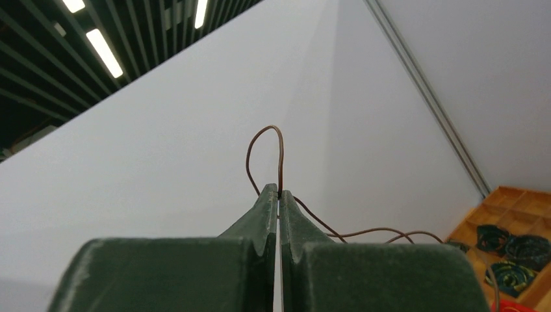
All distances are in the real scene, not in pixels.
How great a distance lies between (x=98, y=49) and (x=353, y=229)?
2.747 metres

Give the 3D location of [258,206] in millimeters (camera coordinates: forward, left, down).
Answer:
(114, 9, 19)

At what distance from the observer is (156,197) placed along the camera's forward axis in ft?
2.061

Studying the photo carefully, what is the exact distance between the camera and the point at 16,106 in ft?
8.166

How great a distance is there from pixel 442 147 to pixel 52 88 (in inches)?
125.34

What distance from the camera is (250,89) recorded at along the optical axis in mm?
708

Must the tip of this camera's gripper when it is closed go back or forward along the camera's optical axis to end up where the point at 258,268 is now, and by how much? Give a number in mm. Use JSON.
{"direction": "back", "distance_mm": 103}

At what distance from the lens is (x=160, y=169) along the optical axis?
632 millimetres

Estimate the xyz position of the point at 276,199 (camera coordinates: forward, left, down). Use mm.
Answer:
(125, 2, 18)

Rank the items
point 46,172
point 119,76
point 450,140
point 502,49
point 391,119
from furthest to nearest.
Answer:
point 119,76
point 450,140
point 391,119
point 502,49
point 46,172

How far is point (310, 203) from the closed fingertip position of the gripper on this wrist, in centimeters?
62.6

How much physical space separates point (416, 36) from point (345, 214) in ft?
1.859

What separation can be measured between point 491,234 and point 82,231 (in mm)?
1016

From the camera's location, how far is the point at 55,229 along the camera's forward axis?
0.561m

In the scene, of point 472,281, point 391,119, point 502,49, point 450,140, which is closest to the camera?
point 472,281

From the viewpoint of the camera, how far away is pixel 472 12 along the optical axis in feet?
2.231

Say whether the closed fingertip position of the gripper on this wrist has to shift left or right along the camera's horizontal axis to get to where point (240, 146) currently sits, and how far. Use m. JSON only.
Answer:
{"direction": "left", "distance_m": 0.098}

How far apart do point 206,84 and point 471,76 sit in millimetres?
723

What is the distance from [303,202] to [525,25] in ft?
2.139

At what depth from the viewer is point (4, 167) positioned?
0.532 metres

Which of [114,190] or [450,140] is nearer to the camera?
[114,190]

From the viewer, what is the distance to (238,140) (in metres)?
0.696

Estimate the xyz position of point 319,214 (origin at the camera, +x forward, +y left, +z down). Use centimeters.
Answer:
(77.0, -10.7, 15.3)

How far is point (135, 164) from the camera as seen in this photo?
0.614 meters

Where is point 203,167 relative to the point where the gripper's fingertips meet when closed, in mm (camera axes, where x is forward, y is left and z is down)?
(517, 181, 2)

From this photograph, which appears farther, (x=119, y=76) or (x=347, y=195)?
(x=119, y=76)

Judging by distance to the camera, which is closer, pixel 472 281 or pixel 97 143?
pixel 472 281
